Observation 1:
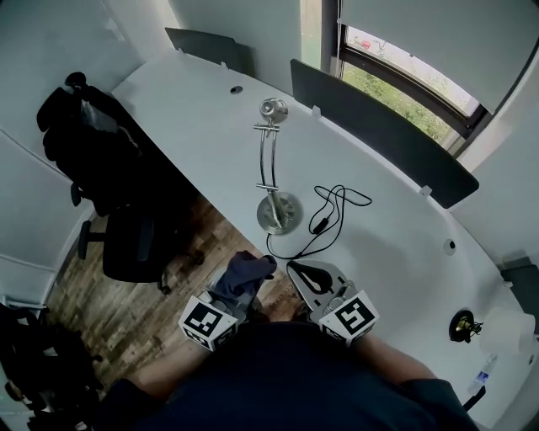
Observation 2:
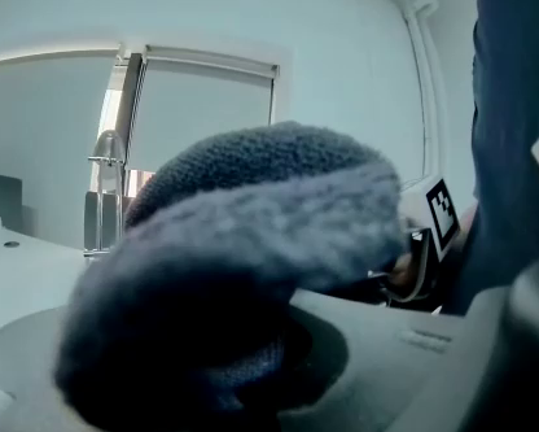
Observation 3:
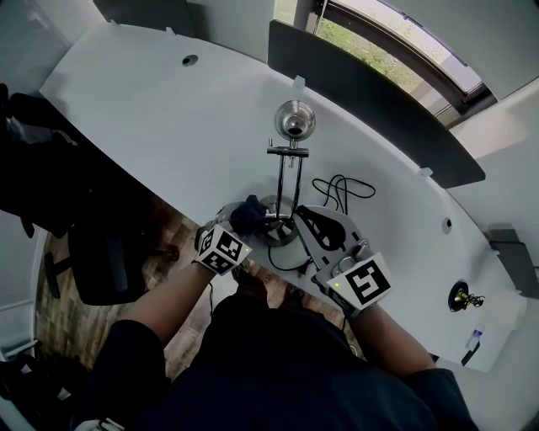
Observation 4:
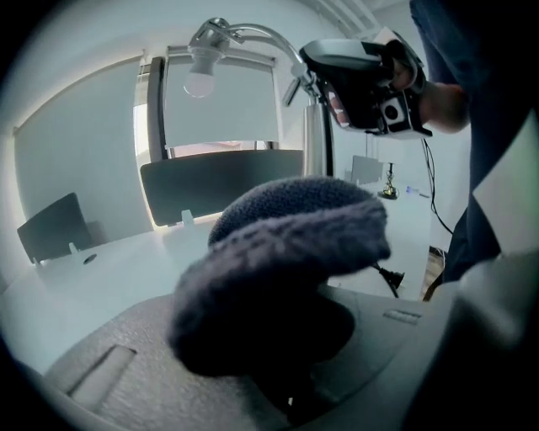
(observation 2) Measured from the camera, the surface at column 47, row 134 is 506 mm away.
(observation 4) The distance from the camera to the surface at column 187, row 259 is 273 mm.
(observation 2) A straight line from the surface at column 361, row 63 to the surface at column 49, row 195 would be 1905 mm long.
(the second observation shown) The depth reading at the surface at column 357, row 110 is 1010 mm.
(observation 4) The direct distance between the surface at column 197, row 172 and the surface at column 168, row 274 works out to 351 mm.
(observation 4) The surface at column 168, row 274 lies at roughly 225 mm from the camera.
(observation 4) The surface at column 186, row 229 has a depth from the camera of 426 mm.
